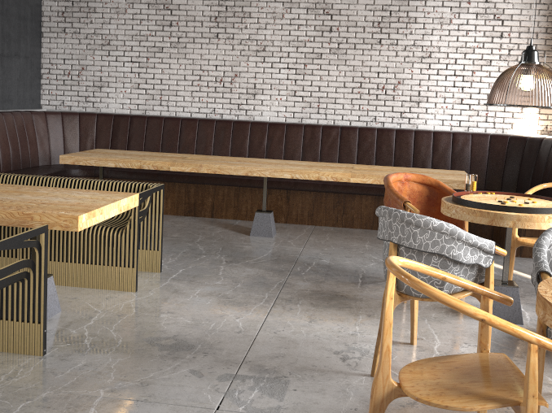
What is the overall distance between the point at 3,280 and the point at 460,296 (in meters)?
2.36

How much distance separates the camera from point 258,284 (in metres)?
5.64

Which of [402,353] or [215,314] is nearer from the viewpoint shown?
[402,353]

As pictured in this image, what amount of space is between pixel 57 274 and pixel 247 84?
14.9 feet

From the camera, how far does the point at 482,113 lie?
28.9 feet

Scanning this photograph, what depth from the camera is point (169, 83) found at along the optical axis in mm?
9309

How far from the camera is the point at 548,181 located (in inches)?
296

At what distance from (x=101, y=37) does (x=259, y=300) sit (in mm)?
5494

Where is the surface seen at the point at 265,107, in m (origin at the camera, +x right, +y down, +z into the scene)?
(-0.13, -1.27, 9.18)

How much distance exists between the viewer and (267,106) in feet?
30.1

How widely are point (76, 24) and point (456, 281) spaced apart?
7.77 m

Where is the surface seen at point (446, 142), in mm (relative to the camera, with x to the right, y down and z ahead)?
(2001, -751, 8445)

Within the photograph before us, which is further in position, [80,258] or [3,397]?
[80,258]

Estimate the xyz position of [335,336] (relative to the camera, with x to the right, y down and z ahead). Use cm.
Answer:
(37, 80, 454)

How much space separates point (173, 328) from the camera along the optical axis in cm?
454

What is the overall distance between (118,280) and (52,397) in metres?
1.86

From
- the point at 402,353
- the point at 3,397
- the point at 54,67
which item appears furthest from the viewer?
the point at 54,67

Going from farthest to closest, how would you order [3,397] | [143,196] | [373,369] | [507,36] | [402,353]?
[507,36] > [143,196] > [402,353] > [373,369] > [3,397]

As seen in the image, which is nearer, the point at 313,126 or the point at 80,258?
the point at 80,258

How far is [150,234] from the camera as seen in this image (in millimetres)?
5826

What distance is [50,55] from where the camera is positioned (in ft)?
31.2

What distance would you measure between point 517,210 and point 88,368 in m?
2.74

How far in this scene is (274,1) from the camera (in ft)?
29.5
